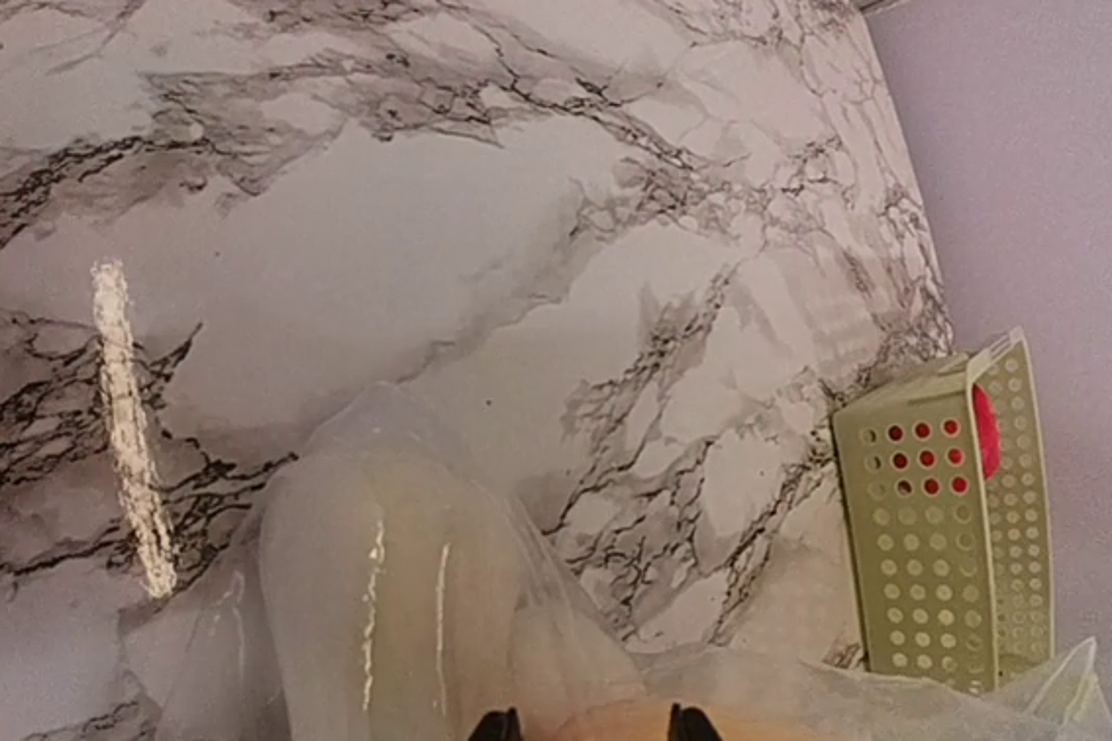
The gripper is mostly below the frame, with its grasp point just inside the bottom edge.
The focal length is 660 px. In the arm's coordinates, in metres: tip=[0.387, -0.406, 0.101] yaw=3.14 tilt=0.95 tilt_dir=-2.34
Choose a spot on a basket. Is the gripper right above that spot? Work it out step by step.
Basket: at (950, 545)
Spot straight below the gripper: (357, 652)
Gap right in the image ~ 0.275 m
Gap up in the image ~ 0.015 m
Image right, in the arm's axes = (cos(yaw), sin(yaw)) = (cos(3.14), sin(3.14)) = (-1.000, 0.002)
Image up, in the arm's axes = (-sin(yaw), cos(yaw)) = (-0.002, -1.000)
Move = gap right * image right + gap up * image up = 0.275 * (-1.000, 0.002) + 0.015 * (-0.002, -1.000) = (-0.275, -0.014) m
Target = tip + move = (0.387, -0.406) + (-0.275, -0.014) = (0.112, -0.420) m
Distance to move = sqrt((-0.275)**2 + (-0.014)**2) = 0.275 m
Lined up (within 0.02 m)? 0.275 >= 0.02, so no
